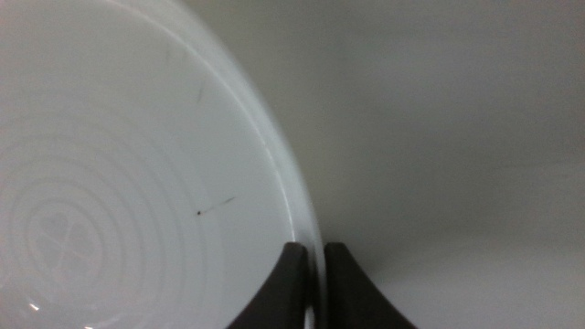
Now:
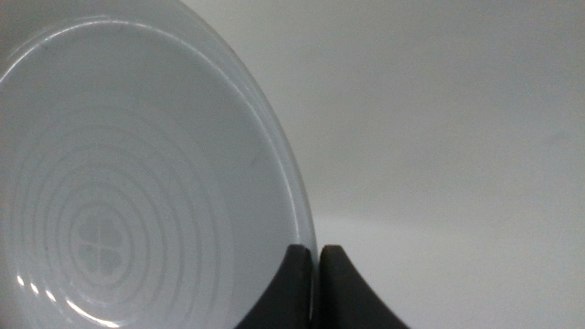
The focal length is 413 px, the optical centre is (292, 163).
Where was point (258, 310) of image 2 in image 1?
on the gripper
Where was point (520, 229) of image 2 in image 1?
out of view
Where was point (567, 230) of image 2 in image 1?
out of view
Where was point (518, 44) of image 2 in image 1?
out of view
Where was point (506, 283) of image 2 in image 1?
out of view
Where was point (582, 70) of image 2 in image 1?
out of view
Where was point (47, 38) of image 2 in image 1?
out of view
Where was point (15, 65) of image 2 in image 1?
out of view
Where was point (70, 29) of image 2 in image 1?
out of view
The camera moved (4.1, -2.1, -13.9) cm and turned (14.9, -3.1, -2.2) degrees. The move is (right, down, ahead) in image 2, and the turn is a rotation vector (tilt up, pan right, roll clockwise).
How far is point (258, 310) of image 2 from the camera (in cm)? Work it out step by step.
In image 1: it moves with the camera, so can't triangulate
Depth ≈ 8.1 cm
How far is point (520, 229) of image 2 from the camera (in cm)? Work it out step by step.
In image 1: out of view, so can't triangulate
Depth ≈ 21.6 cm
